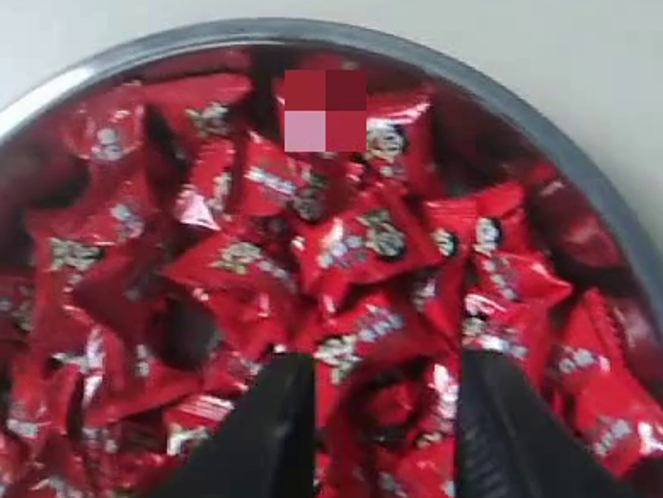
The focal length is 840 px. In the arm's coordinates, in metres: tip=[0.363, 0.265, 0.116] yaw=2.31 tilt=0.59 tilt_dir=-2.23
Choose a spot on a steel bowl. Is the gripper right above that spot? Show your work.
Steel bowl: pixel (486, 120)
Going straight down, the gripper lands at: (426, 393)
Offset right in the picture ≈ 0.018 m
Offset up in the picture ≈ 0.076 m
Picture right, in the arm's axes = (cos(yaw), sin(yaw)) = (cos(2.31), sin(2.31)) = (-0.674, 0.739)
Picture up, in the arm's axes = (-sin(yaw), cos(yaw)) = (-0.739, -0.674)
Move = offset right × picture right + offset up × picture up = 0.018 × (-0.674, 0.739) + 0.076 × (-0.739, -0.674) = (-0.068, -0.038) m
Target = tip + move = (0.363, 0.265) + (-0.068, -0.038) = (0.295, 0.227) m
Length of the move = √((-0.068)² + (-0.038)²) = 0.078 m
Lined up (within 0.02 m)? 0.078 ≥ 0.02, so no
